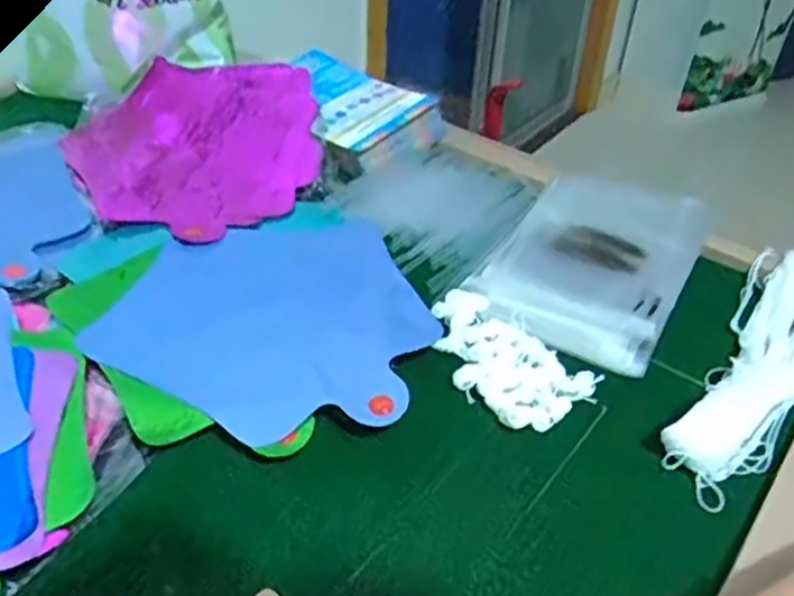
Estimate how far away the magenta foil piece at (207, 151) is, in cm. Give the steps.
Endpoints: (60, 146), (322, 146)
Actual size ≈ 25.2 cm
Size in pixels = 322 - 60 = 262 px
Focal length ≈ 740 px
Distance = focal length * actual size / size in pixels = 740 * 25.2 / 262 = 71.2 cm
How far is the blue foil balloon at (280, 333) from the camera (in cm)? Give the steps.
Endpoints: (81, 350), (418, 296)
Actual size ≈ 24.5 cm
Size in pixels = sqrt((418 - 81)^2 + (350 - 296)^2) = 341 px
Distance = focal length * actual size / size in pixels = 740 * 24.5 / 341 = 53.2 cm
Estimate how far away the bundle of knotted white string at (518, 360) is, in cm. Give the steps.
Endpoints: (437, 302), (593, 403)
Actual size ≈ 13.1 cm
Size in pixels = sqrt((593 - 437)^2 + (403 - 302)^2) = 186 px
Distance = focal length * actual size / size in pixels = 740 * 13.1 / 186 = 52.1 cm
